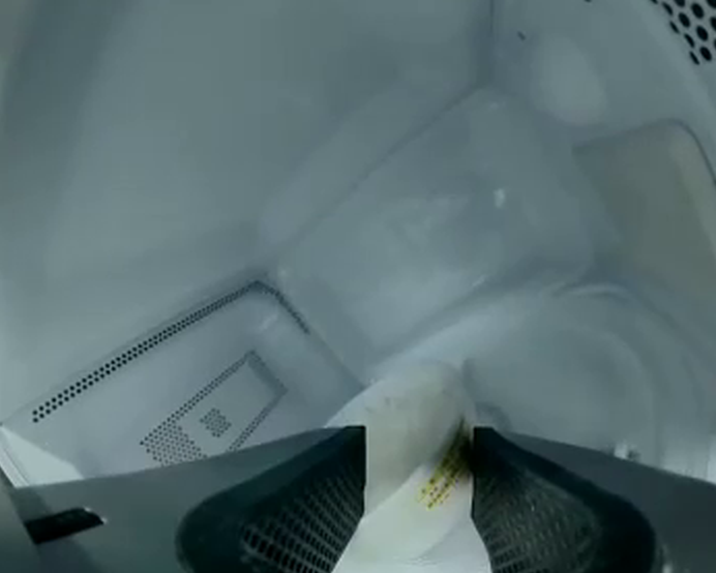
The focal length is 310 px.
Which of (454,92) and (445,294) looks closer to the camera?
(454,92)

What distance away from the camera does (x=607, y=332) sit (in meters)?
0.133

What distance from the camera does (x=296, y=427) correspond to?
28.7cm

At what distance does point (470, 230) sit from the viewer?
249mm

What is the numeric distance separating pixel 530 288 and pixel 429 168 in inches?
5.14

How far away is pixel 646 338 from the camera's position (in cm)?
10.8

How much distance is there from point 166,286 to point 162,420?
0.326ft

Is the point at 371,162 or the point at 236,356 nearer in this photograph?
the point at 371,162

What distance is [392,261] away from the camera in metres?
0.287

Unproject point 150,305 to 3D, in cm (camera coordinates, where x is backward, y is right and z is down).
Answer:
(-19.1, -13.6, 1.3)

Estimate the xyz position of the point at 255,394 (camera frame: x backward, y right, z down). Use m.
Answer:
(-0.282, -0.096, 0.099)

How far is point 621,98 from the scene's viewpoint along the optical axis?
0.198 ft

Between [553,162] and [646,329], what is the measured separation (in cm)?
13.9

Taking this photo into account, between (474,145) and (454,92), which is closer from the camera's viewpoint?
(454,92)

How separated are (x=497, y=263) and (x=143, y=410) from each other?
0.964 ft

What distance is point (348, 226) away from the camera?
0.287 metres

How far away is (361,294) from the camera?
1.026 ft
